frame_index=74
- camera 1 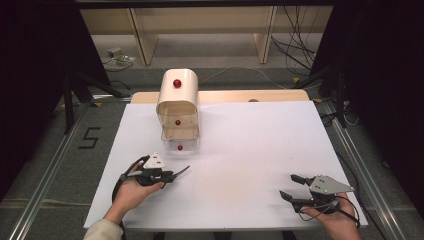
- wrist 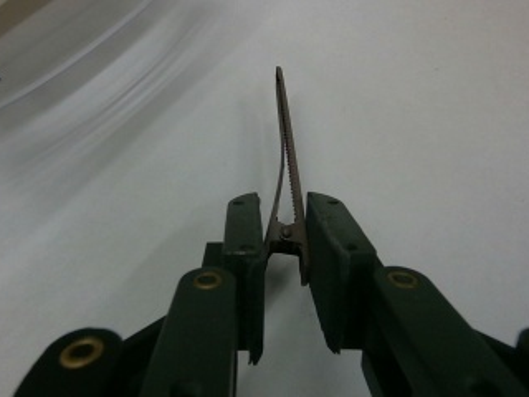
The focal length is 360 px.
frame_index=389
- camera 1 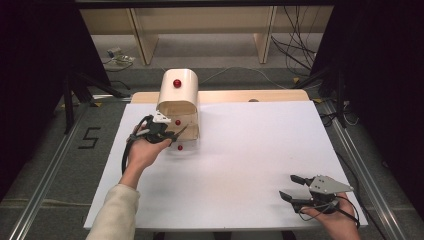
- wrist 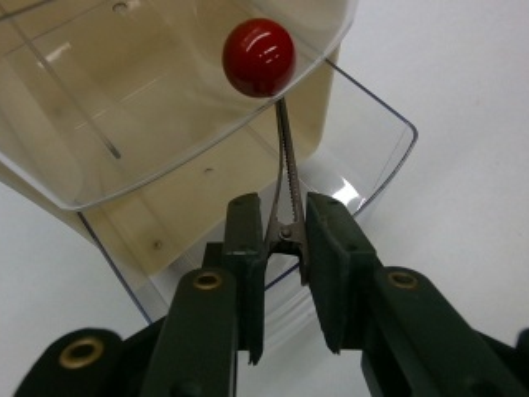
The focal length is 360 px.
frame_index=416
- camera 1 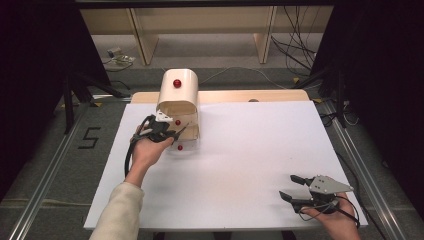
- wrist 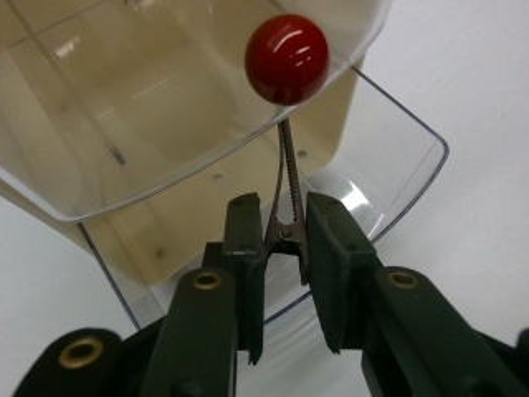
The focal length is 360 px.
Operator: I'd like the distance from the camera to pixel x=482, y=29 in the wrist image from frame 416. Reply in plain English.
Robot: Around 0.282 m.
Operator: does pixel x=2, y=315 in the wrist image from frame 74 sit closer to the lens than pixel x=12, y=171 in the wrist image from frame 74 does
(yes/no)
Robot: yes
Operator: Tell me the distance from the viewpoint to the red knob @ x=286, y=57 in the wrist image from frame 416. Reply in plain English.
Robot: Its depth is about 0.070 m.
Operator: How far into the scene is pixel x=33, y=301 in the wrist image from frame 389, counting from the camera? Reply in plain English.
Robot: It's roughly 0.198 m from the lens.
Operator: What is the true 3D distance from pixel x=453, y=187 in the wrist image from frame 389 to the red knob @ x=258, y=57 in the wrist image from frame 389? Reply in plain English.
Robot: That's roughly 0.189 m.
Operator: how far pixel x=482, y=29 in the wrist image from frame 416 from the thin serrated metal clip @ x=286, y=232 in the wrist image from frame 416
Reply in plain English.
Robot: Close to 0.280 m.
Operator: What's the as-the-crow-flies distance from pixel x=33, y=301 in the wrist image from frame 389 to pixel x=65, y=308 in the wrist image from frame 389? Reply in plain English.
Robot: They're about 0.020 m apart.
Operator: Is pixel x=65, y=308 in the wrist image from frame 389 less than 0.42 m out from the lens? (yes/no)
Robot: yes
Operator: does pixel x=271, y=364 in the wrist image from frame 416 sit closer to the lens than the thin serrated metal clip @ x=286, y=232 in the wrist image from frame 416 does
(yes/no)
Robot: no
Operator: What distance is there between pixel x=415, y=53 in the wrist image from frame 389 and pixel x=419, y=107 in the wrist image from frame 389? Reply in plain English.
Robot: Approximately 0.053 m.
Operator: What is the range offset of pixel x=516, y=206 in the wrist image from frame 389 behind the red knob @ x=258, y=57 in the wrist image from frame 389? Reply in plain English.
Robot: It's 0.139 m farther away.
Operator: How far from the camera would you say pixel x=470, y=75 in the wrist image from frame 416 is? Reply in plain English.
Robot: It's roughly 0.260 m from the lens.
